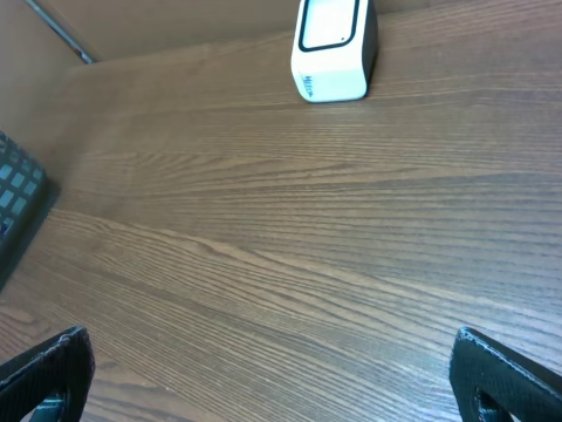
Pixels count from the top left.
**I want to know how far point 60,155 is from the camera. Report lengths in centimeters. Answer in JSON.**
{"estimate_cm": 72.7}

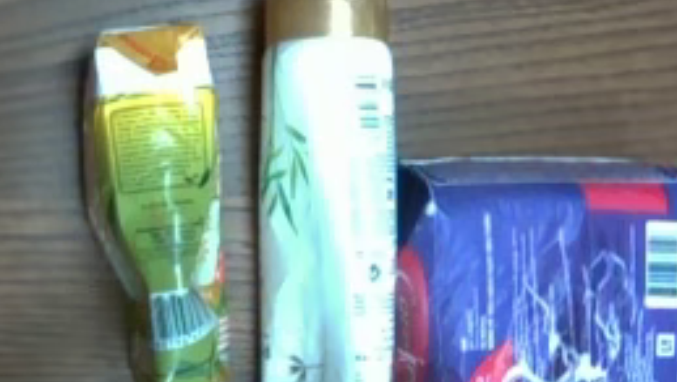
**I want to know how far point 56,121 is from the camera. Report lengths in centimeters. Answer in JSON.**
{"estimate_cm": 32.4}

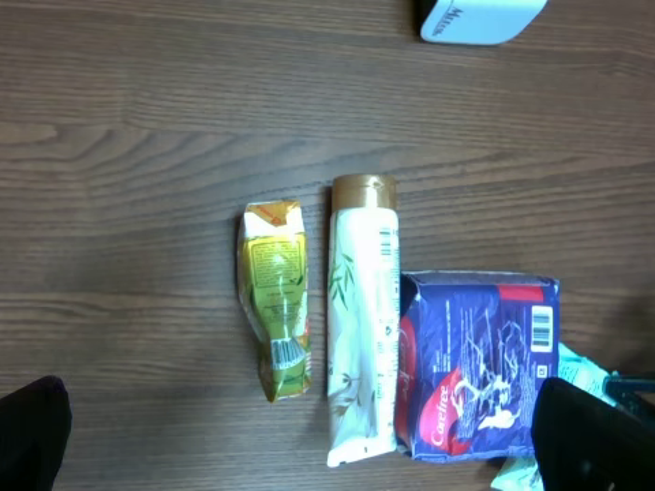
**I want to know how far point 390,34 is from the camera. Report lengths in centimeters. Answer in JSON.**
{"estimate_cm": 37.9}

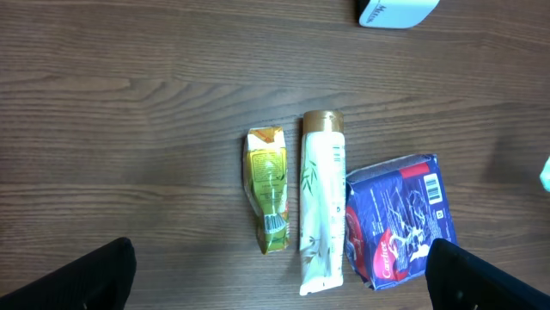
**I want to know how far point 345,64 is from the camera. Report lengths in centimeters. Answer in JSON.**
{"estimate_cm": 37.0}

